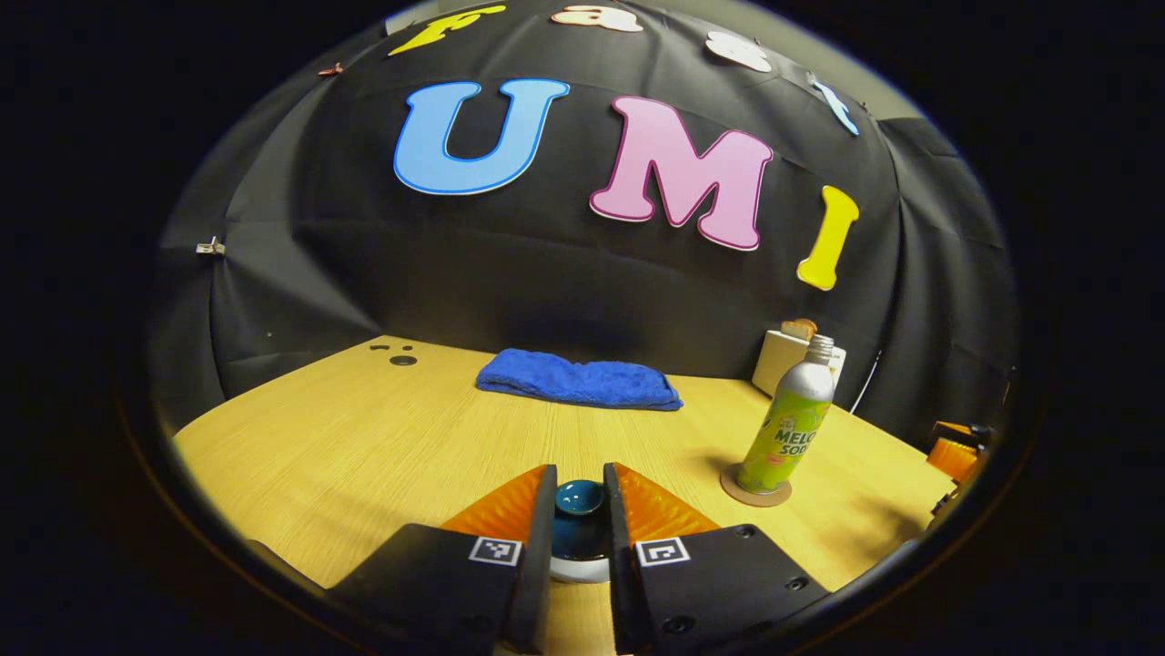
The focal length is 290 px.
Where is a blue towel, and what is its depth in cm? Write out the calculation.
Pixel: (579, 380)
Opposite edges: (482, 369), (677, 393)
Apparent span = sqrt((677 - 482)^2 + (393 - 369)^2) = 196 px
Real span: about 32.3 cm
Distance from the camera = focal length * real span / apparent span = 290 * 32.3 / 196 = 47.8 cm
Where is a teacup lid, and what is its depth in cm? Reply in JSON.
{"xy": [579, 499], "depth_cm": 11.0}
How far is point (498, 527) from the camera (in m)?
0.07
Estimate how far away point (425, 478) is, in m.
0.21
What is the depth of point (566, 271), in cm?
50.5
